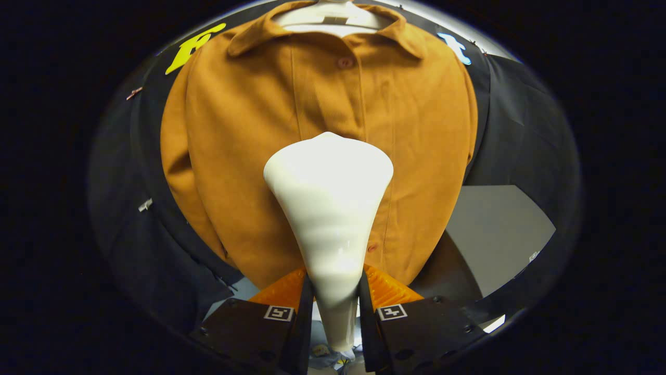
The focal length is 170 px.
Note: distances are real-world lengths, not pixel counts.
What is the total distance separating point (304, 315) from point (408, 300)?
0.198ft

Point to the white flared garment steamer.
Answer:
[329, 208]

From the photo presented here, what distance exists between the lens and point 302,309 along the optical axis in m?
0.074

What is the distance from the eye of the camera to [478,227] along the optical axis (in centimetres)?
19.0

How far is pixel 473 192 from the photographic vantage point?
0.874ft

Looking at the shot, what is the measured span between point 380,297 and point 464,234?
18.7cm

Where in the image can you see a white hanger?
(328, 18)

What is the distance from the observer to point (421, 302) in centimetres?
6.4

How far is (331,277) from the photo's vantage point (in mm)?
103

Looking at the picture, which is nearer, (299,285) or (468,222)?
(299,285)

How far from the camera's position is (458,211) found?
226mm

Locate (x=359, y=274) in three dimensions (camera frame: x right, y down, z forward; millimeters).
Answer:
(16, 67, 111)

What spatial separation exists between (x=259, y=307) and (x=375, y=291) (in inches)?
2.87

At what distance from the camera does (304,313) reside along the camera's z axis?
0.069 m

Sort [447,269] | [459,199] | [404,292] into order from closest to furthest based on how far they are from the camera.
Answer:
[404,292]
[447,269]
[459,199]

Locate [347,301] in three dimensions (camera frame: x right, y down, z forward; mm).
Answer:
(8, 91, 103)

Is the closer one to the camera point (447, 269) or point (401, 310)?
point (401, 310)

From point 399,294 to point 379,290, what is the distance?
0.049 feet

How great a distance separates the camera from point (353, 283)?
106mm
